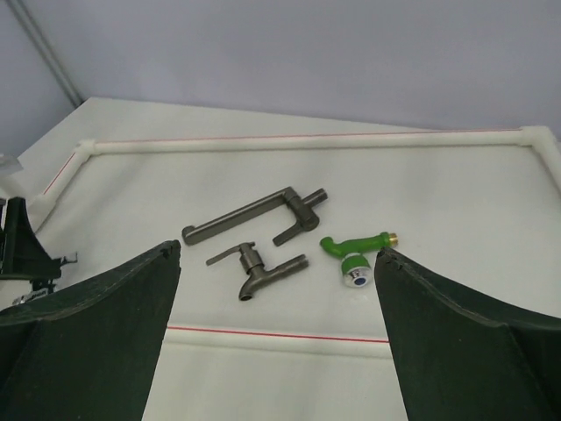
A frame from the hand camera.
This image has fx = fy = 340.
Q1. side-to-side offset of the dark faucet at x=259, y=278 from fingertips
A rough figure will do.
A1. left by 27 millimetres

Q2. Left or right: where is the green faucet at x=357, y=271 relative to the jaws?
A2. right

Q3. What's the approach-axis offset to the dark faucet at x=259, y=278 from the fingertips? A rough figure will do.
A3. 143 millimetres

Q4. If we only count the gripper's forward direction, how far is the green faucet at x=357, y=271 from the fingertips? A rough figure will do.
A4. 136 millimetres

